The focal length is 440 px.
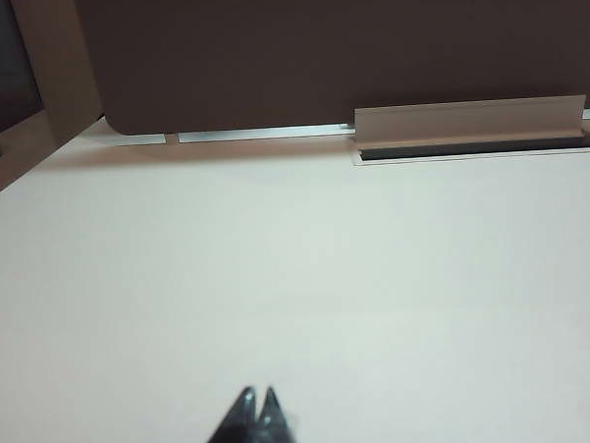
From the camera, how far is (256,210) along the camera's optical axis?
1.778 feet

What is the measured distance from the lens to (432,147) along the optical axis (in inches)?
27.87

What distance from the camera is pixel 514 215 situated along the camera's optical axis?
491 mm

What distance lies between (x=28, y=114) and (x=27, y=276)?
2059 millimetres

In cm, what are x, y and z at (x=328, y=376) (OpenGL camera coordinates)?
(2.3, -10.6, -30.4)

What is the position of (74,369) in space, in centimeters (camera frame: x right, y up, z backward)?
(-16.0, -10.7, -32.6)

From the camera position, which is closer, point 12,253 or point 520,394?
point 520,394

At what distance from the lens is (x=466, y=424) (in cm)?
26.4

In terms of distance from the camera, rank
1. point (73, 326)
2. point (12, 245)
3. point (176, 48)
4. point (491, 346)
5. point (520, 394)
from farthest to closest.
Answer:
point (176, 48)
point (12, 245)
point (73, 326)
point (491, 346)
point (520, 394)

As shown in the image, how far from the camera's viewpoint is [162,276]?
0.427 meters

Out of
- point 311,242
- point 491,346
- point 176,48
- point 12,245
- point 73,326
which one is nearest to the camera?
point 491,346

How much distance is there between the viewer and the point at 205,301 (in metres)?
0.388

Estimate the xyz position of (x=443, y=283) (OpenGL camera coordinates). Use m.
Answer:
(0.130, -0.054, -0.389)

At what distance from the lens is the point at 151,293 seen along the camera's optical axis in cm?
40.4

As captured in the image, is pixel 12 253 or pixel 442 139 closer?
pixel 12 253

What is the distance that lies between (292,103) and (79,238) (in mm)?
407

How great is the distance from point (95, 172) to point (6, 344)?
15.32 inches

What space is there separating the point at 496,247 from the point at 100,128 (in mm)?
803

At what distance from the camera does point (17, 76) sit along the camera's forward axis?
206.0 cm

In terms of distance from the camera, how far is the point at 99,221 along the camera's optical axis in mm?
540

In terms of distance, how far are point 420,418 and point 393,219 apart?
0.861ft

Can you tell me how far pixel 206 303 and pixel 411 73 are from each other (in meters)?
0.531

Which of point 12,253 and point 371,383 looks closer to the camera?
point 371,383
